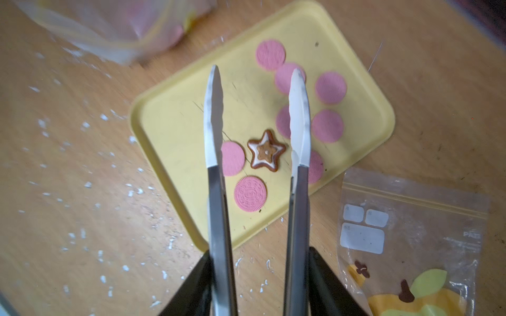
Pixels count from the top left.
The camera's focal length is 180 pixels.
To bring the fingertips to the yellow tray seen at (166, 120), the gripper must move 12.5cm left, 2.2cm up and 17.2cm forward.
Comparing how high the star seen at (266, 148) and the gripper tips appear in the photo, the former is higher.
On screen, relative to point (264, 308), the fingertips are higher.
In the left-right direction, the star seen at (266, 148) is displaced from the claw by 1.1cm right.
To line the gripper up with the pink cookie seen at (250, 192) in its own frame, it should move 0.9cm left and 5.3cm down.
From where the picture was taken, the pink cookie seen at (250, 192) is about 22.9cm away.
